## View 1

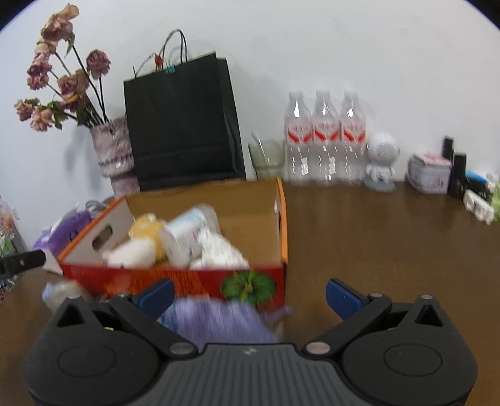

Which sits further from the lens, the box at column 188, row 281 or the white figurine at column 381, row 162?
Seen from the camera, of the white figurine at column 381, row 162 and the box at column 188, row 281 the further one is the white figurine.

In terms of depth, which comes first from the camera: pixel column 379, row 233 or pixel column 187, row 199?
Of pixel column 379, row 233 and pixel column 187, row 199, the shallower in depth is pixel column 379, row 233.

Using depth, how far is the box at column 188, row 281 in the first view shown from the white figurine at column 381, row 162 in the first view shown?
Taking depth into account, the box at column 188, row 281 in the first view shown and the white figurine at column 381, row 162 in the first view shown are 473 millimeters apart.

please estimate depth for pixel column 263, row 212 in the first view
From where the picture was taken, pixel column 263, row 212 in the first view is about 432 millimeters away.

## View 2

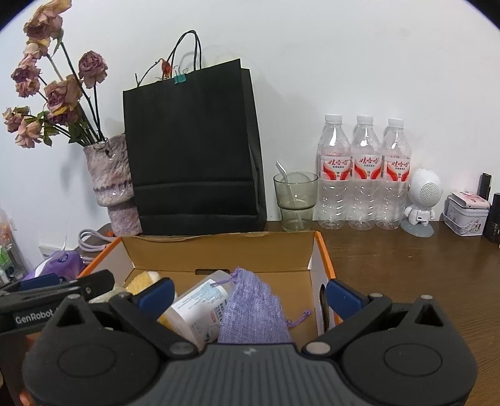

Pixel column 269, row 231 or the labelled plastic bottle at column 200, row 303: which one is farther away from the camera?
Out of pixel column 269, row 231 and the labelled plastic bottle at column 200, row 303, the one further from the camera is pixel column 269, row 231.

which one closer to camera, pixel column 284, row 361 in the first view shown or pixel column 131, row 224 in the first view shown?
Comparing pixel column 284, row 361 in the first view shown and pixel column 131, row 224 in the first view shown, the smaller distance from the camera belongs to pixel column 284, row 361 in the first view shown.

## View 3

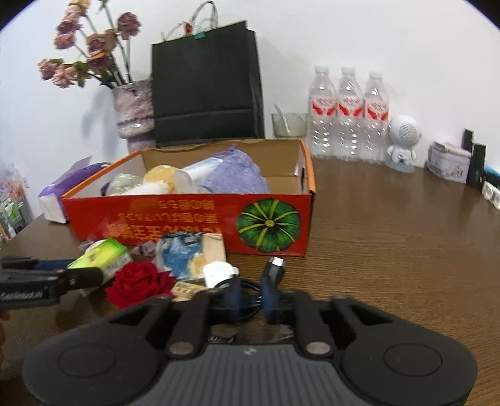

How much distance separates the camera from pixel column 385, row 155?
Measured from the camera, pixel column 385, row 155 is 469 millimeters away.

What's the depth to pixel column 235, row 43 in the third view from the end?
The estimated depth of pixel column 235, row 43 in the third view from the end from the camera is 420 millimeters.

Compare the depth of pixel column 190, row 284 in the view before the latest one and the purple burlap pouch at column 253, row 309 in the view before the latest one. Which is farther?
As for pixel column 190, row 284 in the view before the latest one and the purple burlap pouch at column 253, row 309 in the view before the latest one, the farther away is pixel column 190, row 284 in the view before the latest one.

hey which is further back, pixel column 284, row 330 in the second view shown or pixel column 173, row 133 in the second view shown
Between pixel column 284, row 330 in the second view shown and pixel column 173, row 133 in the second view shown, the greater distance from the camera belongs to pixel column 173, row 133 in the second view shown.

